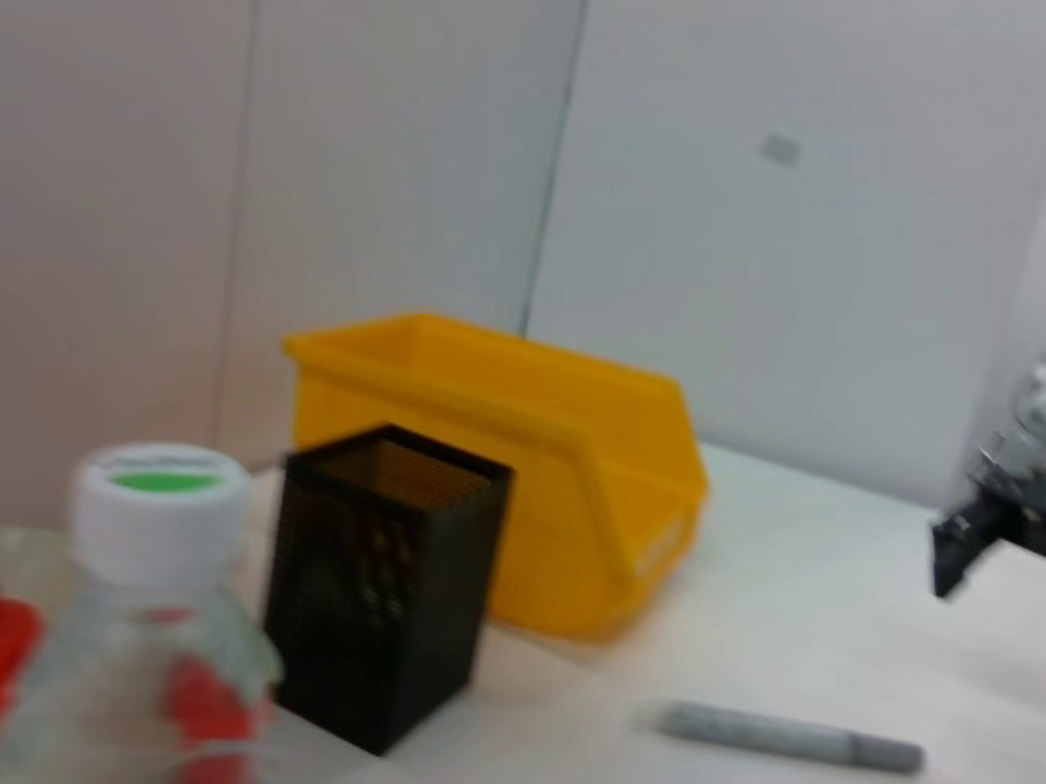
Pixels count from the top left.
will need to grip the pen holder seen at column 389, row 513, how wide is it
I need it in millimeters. 93
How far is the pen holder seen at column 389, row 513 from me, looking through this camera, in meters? 0.379
